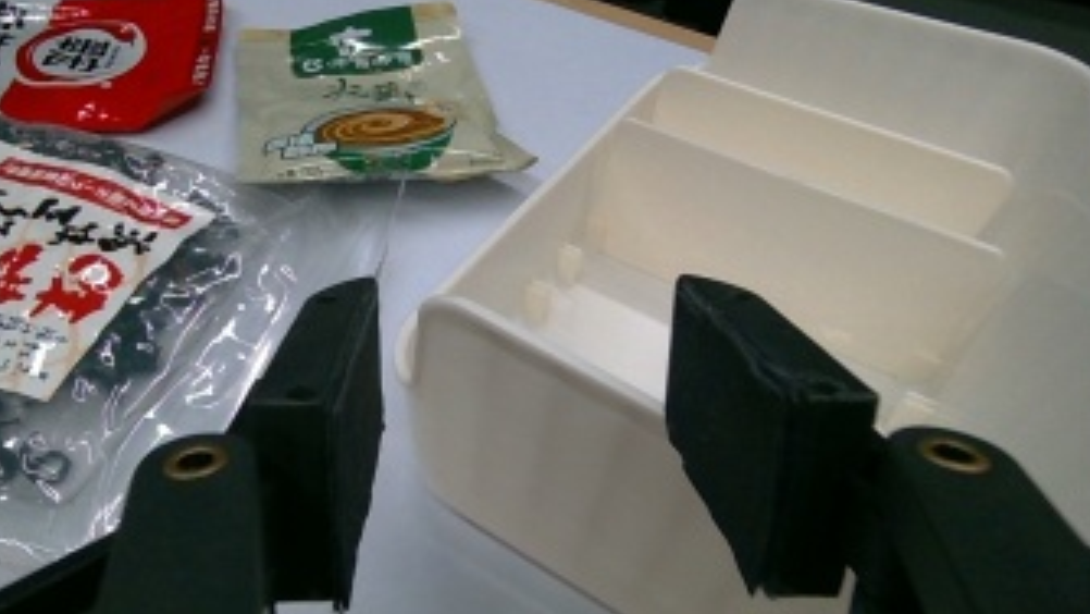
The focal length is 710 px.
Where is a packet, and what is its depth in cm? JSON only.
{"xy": [363, 102], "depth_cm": 35.7}
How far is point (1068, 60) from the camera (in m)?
0.239
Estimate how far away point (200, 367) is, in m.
0.235
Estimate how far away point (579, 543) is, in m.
0.169
